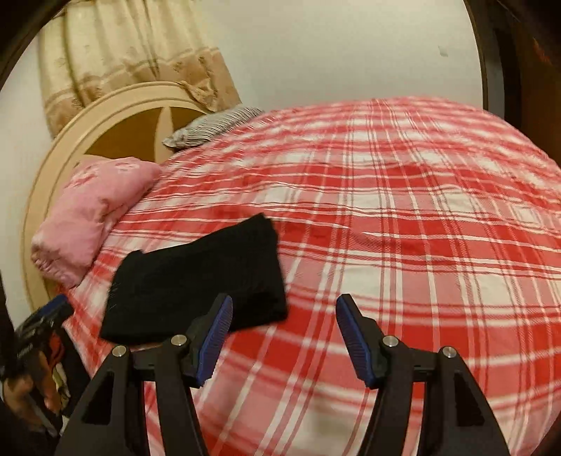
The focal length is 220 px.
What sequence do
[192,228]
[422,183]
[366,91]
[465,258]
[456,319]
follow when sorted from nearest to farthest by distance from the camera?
[456,319], [465,258], [422,183], [192,228], [366,91]

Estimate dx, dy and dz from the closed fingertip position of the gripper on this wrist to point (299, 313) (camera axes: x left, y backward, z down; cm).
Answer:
(-1.7, -8.2, 3.7)

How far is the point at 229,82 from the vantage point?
1400 millimetres

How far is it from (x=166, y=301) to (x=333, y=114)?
3.029 feet

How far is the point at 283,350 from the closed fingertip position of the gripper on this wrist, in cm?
8.9

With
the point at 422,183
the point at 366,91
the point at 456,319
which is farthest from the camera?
the point at 366,91

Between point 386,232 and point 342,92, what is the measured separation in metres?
1.99

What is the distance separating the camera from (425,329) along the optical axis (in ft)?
0.52

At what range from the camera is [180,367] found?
60 millimetres

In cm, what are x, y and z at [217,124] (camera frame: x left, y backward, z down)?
(36.9, -105.5, -66.2)

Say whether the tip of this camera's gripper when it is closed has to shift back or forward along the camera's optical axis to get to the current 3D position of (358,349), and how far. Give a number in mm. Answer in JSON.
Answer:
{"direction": "back", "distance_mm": 53}

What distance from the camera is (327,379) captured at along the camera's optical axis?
156mm

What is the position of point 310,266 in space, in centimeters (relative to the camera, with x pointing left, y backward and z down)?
(-3.3, -25.3, 3.0)

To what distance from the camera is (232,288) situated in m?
0.23

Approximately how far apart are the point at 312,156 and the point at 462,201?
340 mm

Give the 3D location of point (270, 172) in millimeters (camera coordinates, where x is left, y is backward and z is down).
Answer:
(27, -465, -153)

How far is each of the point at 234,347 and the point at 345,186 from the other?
309mm

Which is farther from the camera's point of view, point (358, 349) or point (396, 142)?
point (396, 142)

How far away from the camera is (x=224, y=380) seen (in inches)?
6.80

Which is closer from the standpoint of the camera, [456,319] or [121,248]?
[456,319]

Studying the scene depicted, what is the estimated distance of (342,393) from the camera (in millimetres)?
142

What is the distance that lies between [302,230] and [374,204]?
123mm

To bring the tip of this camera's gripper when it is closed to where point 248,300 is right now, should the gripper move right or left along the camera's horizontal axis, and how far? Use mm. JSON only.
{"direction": "left", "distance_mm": 37}

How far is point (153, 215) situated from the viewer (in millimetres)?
499

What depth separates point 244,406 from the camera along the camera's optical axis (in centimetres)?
15.0

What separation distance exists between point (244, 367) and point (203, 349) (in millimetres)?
135

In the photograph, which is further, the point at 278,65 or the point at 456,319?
the point at 278,65
